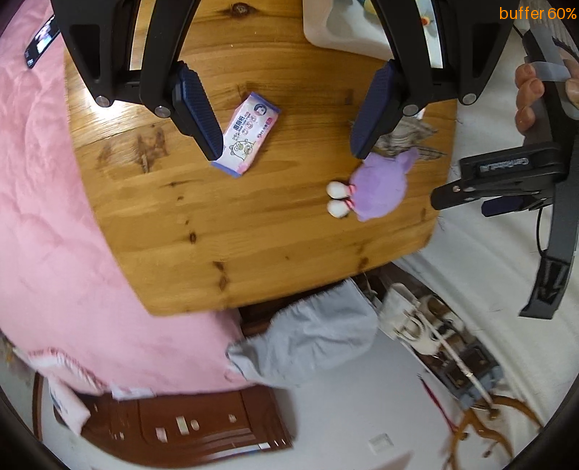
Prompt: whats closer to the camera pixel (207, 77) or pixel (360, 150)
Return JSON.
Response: {"estimate": "pixel (360, 150)"}

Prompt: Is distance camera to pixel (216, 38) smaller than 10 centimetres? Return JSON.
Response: {"estimate": false}

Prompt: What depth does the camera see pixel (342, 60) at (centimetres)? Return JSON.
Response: {"estimate_cm": 21.5}

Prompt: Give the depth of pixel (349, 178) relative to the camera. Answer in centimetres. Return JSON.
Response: {"estimate_cm": 29.9}

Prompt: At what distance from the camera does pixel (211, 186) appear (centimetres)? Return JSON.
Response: {"estimate_cm": 25.2}

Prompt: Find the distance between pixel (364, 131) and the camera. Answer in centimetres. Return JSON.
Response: {"estimate_cm": 9.3}

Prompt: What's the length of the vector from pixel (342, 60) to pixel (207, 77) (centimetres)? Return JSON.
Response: {"estimate_cm": 16.2}

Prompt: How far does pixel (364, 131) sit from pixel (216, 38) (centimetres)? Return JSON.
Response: {"estimate_cm": 20.6}

